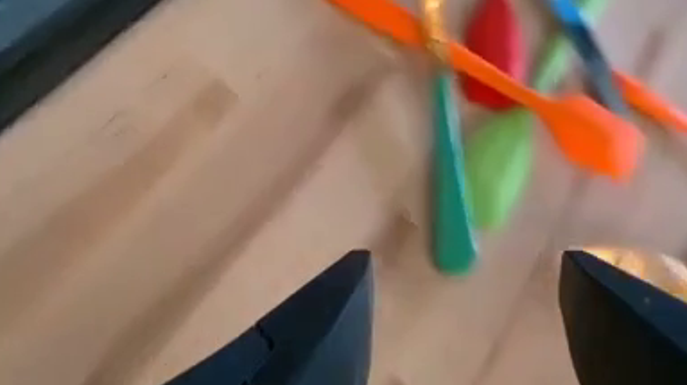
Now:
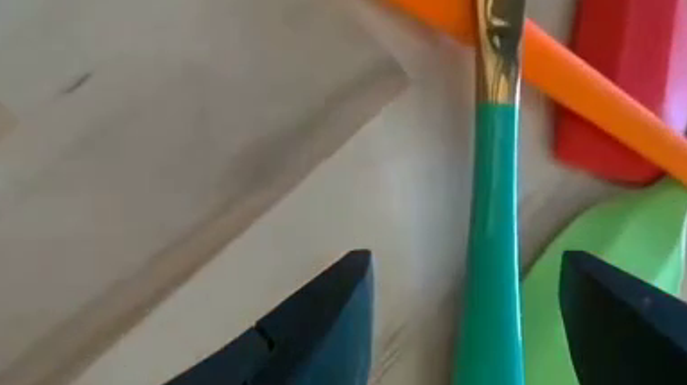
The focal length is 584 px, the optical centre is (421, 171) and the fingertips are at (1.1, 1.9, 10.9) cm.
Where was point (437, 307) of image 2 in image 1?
[422, 166]
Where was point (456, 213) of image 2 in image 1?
[425, 128]
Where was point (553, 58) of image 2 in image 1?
[460, 52]
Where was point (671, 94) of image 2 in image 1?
[514, 63]
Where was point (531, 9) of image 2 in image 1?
[447, 30]
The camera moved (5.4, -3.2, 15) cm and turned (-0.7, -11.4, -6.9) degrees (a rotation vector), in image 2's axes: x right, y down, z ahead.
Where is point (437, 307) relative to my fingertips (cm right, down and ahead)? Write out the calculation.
Same point in image 1: (422, 166)
Lens distortion: small
Corrected for the turn = (422, 166) rotated by (0.7, 11.4, 6.9) degrees = (541, 166)
Parallax in y = 166 − 307 = -141 px
Pixels from centre = 166 − 171 = -5 px
Depth = (focal length × move down − pixels from centre × move ahead) ÷ parallax = (584 × (-3.2) − (-5) × 15) ÷ (-141) = (-1868.8 − (-75)) ÷ (-141) = -1793.8 ÷ (-141) = 12.7 cm
Right of the camera = (x − centre x) × depth ÷ focal length = (437 − 421) × 12.7 ÷ 584 = 0.3 cm
Down from the camera = (y − centre y) × depth ÷ focal length = (307 − 171) × 12.7 ÷ 584 = 3.0 cm
Offset = (right, down, depth) − fingertips = (0.3, 3.0, 12.7) − (1.1, 1.9, 10.9) = (-0.8, 1.1, 1.8) cm
Is that point where the fingertips would close? maybe
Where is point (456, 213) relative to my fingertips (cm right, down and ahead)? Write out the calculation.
Same point in image 1: (425, 128)
Lens distortion: small
Corrected for the turn = (425, 128) rotated by (0.7, 11.4, 6.9) degrees = (548, 128)
Parallax in x = 548 − 456 = 92 px
Pixels from centre = 548 − 421 = 127 px
Depth = (focal length × move right − pixels from centre × move ahead) ÷ parallax = (584 × 5.4 − 127 × 15) ÷ 92 = (3153.6 − 1905) ÷ 92 = 1248.6 ÷ 92 = 13.6 cm
Right of the camera = (x − centre x) × depth ÷ focal length = (456 − 421) × 13.6 ÷ 584 = 0.8 cm
Down from the camera = (y − centre y) × depth ÷ focal length = (213 − 171) × 13.6 ÷ 584 = 1.0 cm
Offset = (right, down, depth) − fingertips = (0.8, 1.0, 13.6) − (1.1, 1.9, 10.9) = (-0.3, -0.9, 2.7) cm
Is that point where the fingertips would close? no
